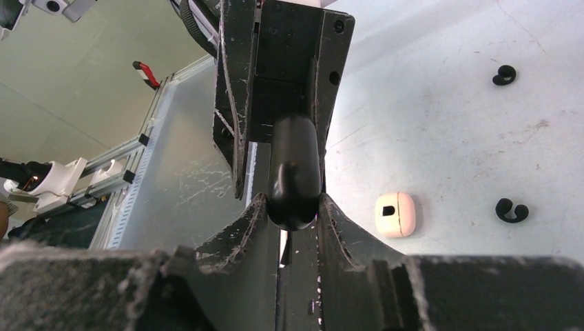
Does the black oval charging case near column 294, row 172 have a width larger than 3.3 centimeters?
no
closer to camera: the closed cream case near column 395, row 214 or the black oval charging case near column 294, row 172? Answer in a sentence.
Comparing how far the closed cream case near column 395, row 214 and the black oval charging case near column 294, row 172 are from the camera, the nearer is the black oval charging case.
